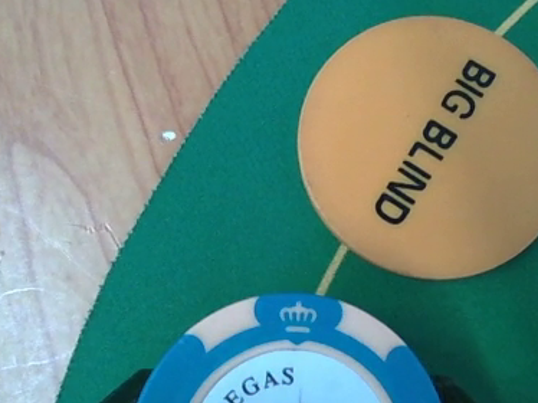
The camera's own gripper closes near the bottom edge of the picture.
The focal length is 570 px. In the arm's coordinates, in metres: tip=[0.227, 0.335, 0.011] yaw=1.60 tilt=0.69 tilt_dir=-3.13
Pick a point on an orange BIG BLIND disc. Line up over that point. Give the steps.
Orange BIG BLIND disc: pixel (433, 146)
Where the gripper would land: (297, 396)
Gap right in the image ≈ 0.025 m
Gap up in the image ≈ 0.043 m
Image right, in the arm's axes = (cos(yaw), sin(yaw)) = (cos(1.60), sin(1.60)) = (-0.029, 1.000)
Image up, in the arm's axes = (-sin(yaw), cos(yaw)) = (-1.000, -0.029)
Move = gap right * image right + gap up * image up = 0.025 * (-0.029, 1.000) + 0.043 * (-1.000, -0.029) = (-0.044, 0.024) m
New position = tip + move = (0.227, 0.335) + (-0.044, 0.024) = (0.183, 0.359) m
Length of the move = sqrt((-0.044)^2 + 0.024^2) = 0.050 m
Lined up before moving (within 0.02 m)? 0.050 >= 0.02, so no
